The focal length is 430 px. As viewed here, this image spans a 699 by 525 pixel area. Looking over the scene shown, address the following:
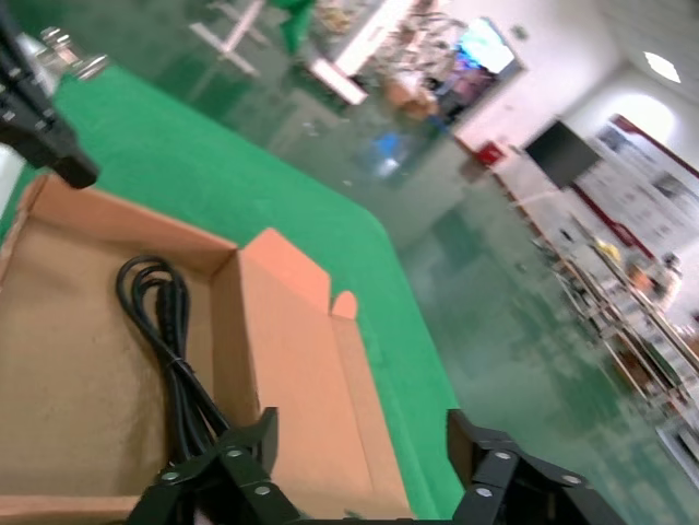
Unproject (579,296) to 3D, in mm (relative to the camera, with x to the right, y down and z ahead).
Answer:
(2592, 366, 4844)

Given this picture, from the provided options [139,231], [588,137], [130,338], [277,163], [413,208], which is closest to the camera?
[130,338]

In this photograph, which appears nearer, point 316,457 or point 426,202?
point 316,457

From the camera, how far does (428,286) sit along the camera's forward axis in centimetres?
284.2

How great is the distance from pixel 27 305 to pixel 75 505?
0.553ft

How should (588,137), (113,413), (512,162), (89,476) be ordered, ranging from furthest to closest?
(512,162) > (588,137) > (113,413) > (89,476)

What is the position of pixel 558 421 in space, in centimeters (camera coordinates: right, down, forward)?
(128.6, 97.4, 263.9)

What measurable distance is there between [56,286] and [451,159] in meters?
5.779

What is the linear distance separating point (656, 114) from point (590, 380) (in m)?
3.752

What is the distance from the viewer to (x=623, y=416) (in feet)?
11.160

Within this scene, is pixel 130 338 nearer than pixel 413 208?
Yes

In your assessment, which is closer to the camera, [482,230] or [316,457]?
[316,457]

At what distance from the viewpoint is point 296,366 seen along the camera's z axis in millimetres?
421

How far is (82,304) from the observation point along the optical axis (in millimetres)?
345

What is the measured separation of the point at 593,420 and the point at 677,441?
4.287 feet

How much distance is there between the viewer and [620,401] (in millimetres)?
3601

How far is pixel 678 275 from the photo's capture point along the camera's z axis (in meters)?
4.231

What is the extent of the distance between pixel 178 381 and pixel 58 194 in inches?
7.15

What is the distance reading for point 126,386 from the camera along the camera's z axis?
328 mm

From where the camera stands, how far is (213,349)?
1.331 feet

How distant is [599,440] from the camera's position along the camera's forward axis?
2795 mm

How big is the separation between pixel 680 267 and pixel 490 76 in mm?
3236

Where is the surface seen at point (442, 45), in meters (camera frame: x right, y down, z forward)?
(1.131, -2.722, 5.281)
